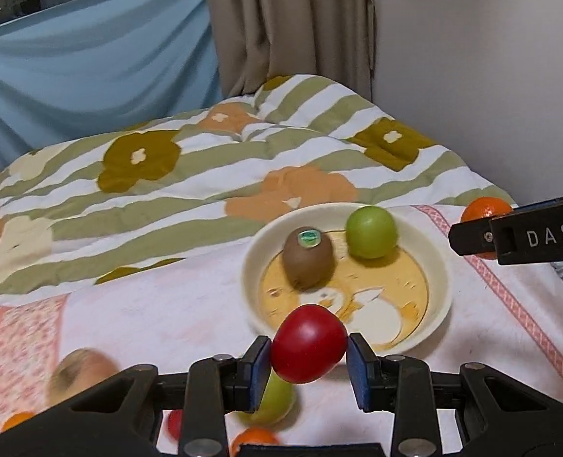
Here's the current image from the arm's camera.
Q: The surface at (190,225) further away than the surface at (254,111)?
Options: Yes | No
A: No
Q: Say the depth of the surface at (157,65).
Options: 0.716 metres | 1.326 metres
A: 1.326 metres
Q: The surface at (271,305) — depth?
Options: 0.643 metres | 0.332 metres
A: 0.332 metres
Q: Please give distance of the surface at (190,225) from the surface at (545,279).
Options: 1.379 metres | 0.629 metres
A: 0.629 metres
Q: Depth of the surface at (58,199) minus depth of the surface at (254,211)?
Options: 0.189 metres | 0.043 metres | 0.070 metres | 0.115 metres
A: 0.115 metres
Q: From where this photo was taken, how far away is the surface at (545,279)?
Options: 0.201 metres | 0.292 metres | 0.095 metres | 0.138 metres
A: 0.292 metres
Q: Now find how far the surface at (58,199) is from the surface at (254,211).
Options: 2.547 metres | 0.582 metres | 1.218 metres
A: 0.582 metres
